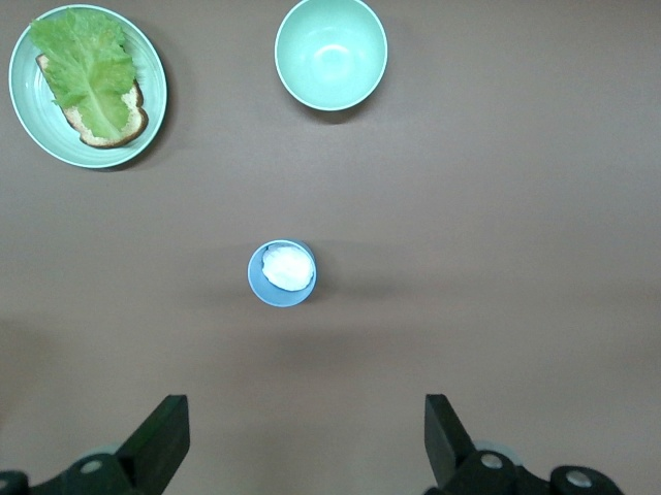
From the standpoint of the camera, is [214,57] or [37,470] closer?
[214,57]

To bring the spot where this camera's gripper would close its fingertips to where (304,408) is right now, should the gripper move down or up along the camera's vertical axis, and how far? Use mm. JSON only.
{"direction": "down", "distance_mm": 173}

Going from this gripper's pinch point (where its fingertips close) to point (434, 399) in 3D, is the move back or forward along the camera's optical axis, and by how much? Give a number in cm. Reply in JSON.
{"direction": "back", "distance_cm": 2.2}

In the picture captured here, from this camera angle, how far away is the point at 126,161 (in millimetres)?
526

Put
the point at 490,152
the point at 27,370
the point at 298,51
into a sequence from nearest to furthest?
the point at 298,51
the point at 490,152
the point at 27,370

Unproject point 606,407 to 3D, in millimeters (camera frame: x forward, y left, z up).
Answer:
(596, -411, -235)

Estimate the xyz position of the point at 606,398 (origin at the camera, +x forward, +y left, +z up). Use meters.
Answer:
(0.594, -0.409, -0.220)

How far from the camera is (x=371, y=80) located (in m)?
0.500

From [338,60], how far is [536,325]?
463 mm

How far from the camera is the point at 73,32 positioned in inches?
19.68

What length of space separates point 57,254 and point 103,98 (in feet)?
0.760

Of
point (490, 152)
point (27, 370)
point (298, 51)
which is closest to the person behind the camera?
point (298, 51)

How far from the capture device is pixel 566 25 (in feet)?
1.708

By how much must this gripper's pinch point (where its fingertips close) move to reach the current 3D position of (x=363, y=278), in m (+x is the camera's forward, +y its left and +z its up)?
(0.405, -0.052, 0.024)

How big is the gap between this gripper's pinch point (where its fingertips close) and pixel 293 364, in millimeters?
439

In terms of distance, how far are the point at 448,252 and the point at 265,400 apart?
0.346 metres

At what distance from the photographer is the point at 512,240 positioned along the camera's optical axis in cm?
56.1

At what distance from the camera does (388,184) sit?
21.68 inches

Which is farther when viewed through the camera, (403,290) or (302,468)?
(302,468)

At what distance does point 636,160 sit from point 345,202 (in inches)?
15.90

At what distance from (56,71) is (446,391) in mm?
688

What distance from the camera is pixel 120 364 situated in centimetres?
58.9

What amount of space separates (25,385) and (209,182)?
0.417 meters

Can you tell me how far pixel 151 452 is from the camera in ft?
0.392

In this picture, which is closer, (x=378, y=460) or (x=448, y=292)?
(x=448, y=292)

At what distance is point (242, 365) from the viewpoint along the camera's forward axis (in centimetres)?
58.9

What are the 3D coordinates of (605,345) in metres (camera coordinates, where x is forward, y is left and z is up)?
(0.582, -0.399, -0.138)
